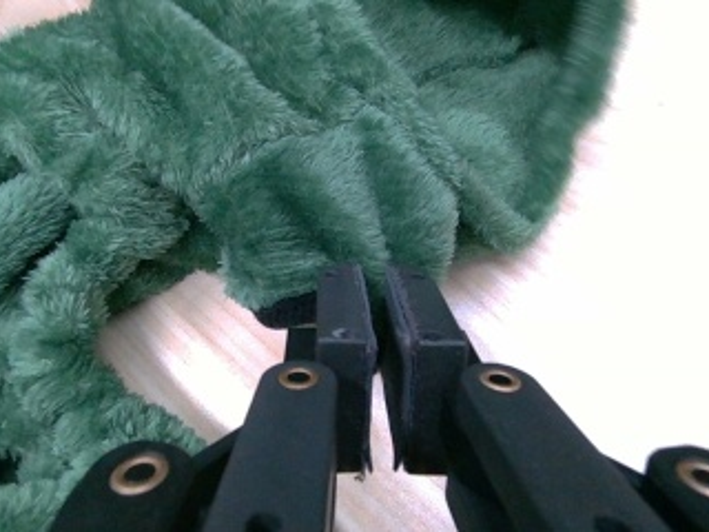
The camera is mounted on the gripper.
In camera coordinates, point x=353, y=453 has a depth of 7.6 cm.
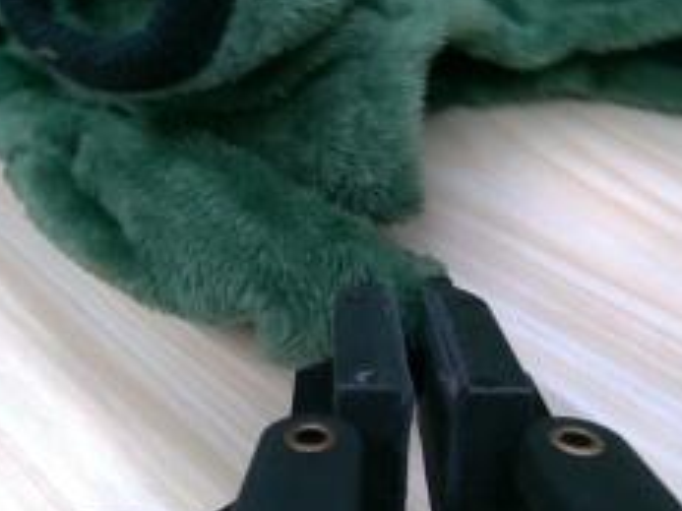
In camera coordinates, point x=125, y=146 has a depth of 13.0 cm.
